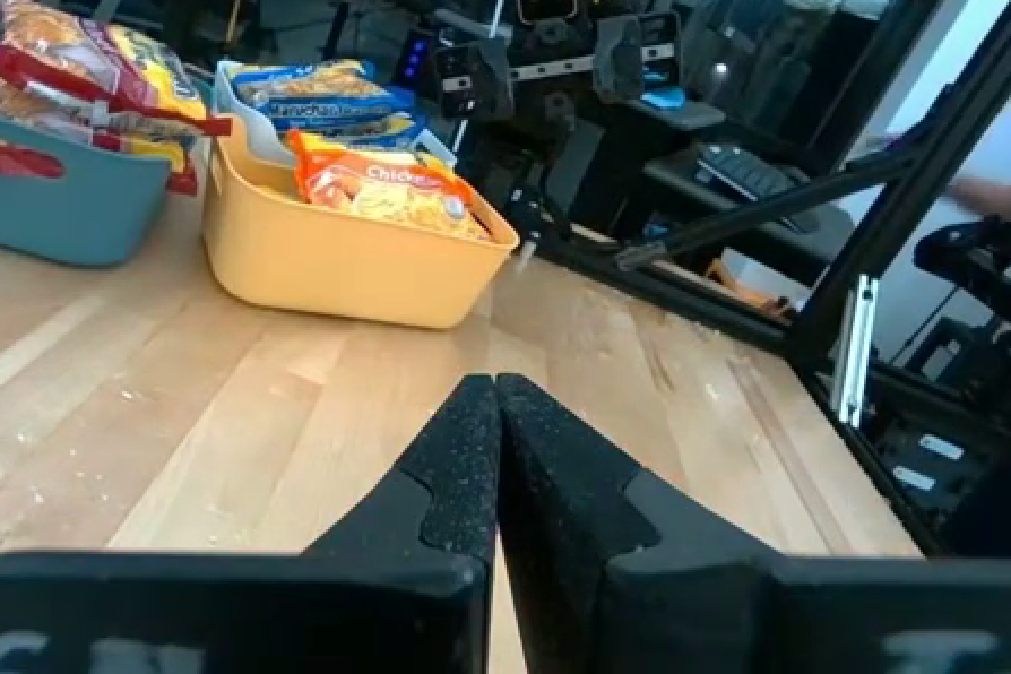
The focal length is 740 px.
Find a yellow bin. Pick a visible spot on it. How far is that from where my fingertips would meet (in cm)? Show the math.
Where the fingertips would meet: at (488, 402), depth ≈ 11.0 cm
Yellow bin: at (301, 256), depth ≈ 45.4 cm
Forward = object depth - fingertip depth = 45.4 - 11.0 = 34.4 cm
Right of the fingertips ≈ -8.4 cm
Down from the fingertips ≈ -3.0 cm
Straight-line distance = √(forward² + right² + down²) = √(34.4² + (-8.4)² + (-3.0)²) = 35.5 cm
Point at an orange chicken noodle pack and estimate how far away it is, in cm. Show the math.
Pixel: (396, 186)
Edges: (296, 165), (471, 201)
Apparent span = √((471 - 296)² + (201 - 165)²) = 179 px
Physical span ≈ 13.1 cm
Distance = focal length × physical span / apparent span = 740 × 13.1 / 179 = 54.2 cm
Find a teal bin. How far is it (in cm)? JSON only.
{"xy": [75, 220], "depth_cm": 40.4}
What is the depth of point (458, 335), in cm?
53.7
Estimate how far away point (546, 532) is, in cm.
7.5
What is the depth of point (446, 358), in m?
0.502
